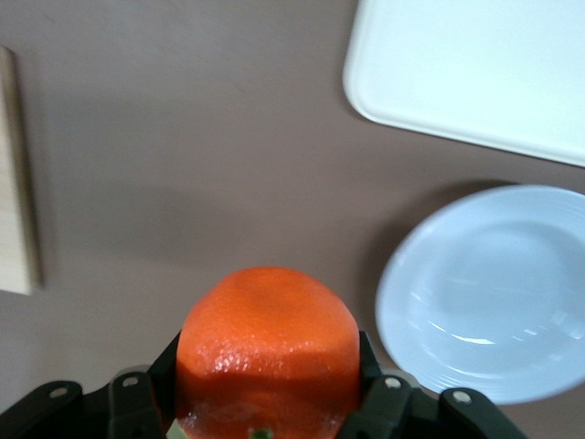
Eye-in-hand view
The depth at the orange at (267, 342) is five inches.
The depth at point (460, 160) is twelve inches.
The depth at point (403, 156) is twelve inches.
